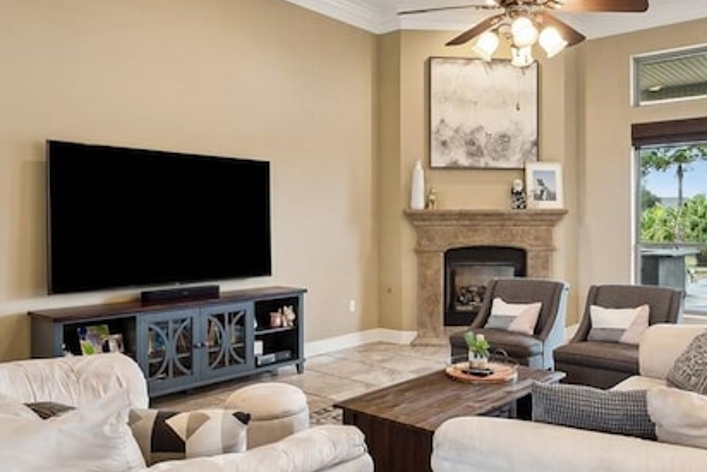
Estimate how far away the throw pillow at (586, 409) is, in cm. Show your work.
Edge pixels: (531, 400), (649, 415)
Actual size ≈ 35.3 cm
Apparent size = √((649 − 531)² + (415 − 400)²) = 119 px
Focal length ≈ 600 px
Depth = focal length × actual size / apparent size = 600 × 35.3 / 119 = 178.0 cm
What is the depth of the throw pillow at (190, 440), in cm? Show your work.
Edge pixels: (134, 437), (247, 435)
Actual size ≈ 32.9 cm
Apparent size = √((247 − 134)² + (437 − 435)²) = 113 px
Depth = focal length × actual size / apparent size = 600 × 32.9 / 113 = 174.7 cm
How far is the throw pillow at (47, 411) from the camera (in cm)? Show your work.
Edge pixels: (27, 406), (73, 406)
Actual size ≈ 14.5 cm
Apparent size = 73 − 27 = 46 px
Depth = focal length × actual size / apparent size = 600 × 14.5 / 46 = 189.1 cm
